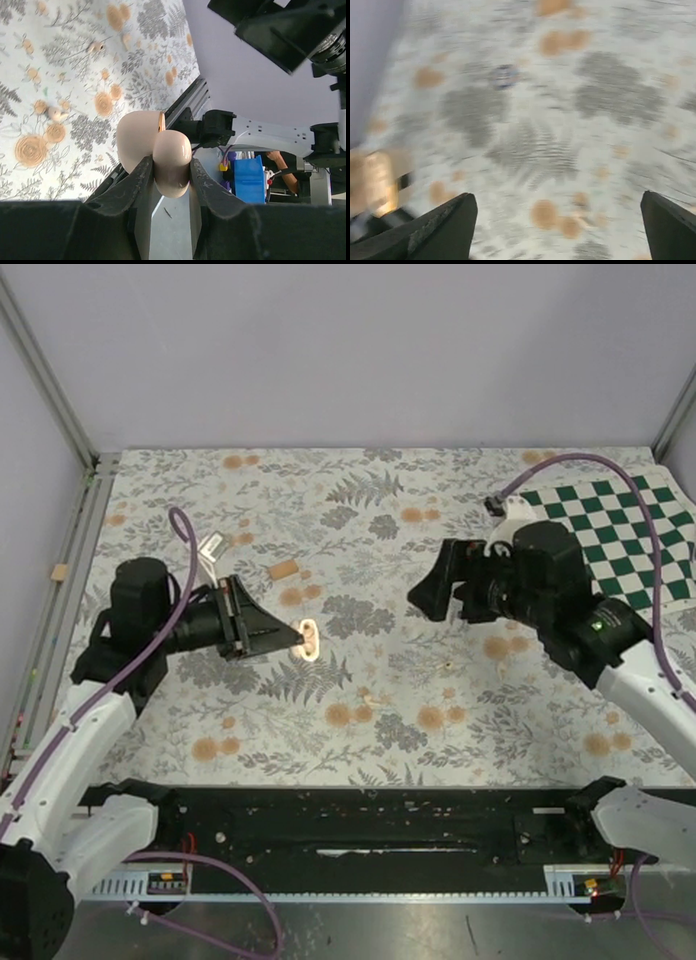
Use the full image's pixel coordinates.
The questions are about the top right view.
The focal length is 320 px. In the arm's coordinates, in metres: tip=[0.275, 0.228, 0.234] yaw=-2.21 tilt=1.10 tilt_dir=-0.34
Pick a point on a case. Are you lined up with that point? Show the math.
Case: pixel (367, 179)
Where the gripper would land, going straight down: (666, 203)
Gap right in the picture ~ -0.181 m
Gap up in the picture ~ 0.020 m
Picture right, in the arm's axes = (cos(yaw), sin(yaw)) = (cos(-2.21), sin(-2.21)) = (-0.597, -0.803)
Picture up, in the arm's axes = (-sin(yaw), cos(yaw)) = (0.803, -0.597)
Move = gap right * picture right + gap up * picture up = -0.181 * (-0.597, -0.803) + 0.020 * (0.803, -0.597) = (0.124, 0.133) m
Target = tip + move = (0.275, 0.228) + (0.124, 0.133) = (0.399, 0.361) m
Length of the move = sqrt(0.124**2 + 0.133**2) = 0.182 m
Lined up (within 0.02 m)? 0.182 >= 0.02, so no
